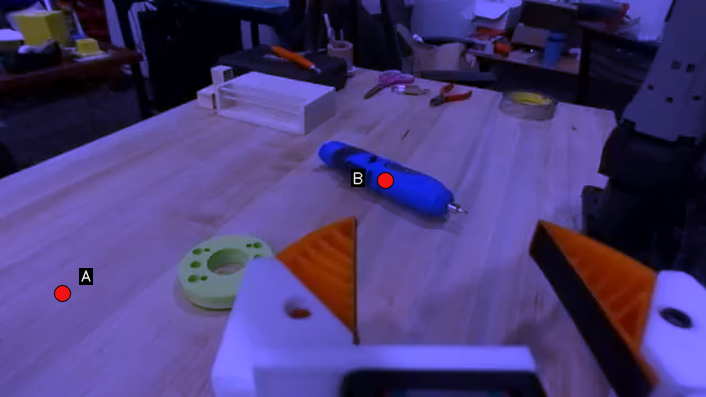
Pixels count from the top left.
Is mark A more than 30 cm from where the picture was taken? yes
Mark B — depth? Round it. 50 cm
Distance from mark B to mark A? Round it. 35 cm
